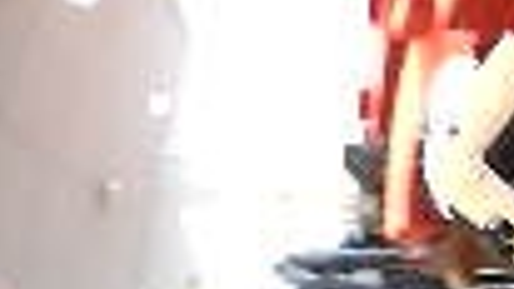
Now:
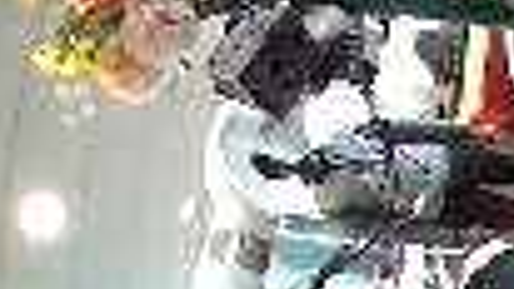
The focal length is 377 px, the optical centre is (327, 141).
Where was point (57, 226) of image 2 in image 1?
out of view
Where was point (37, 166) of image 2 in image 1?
out of view
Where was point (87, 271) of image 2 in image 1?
out of view
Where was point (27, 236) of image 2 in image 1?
out of view
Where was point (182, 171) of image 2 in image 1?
out of view
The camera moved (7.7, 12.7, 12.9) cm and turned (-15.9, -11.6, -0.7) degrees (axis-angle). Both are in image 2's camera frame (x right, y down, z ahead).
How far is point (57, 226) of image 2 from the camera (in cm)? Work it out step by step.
Same point in image 1: out of view, so can't triangulate
Depth ~ 184.6 cm
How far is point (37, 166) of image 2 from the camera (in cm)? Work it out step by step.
Same point in image 1: out of view, so can't triangulate
Depth ~ 170.2 cm
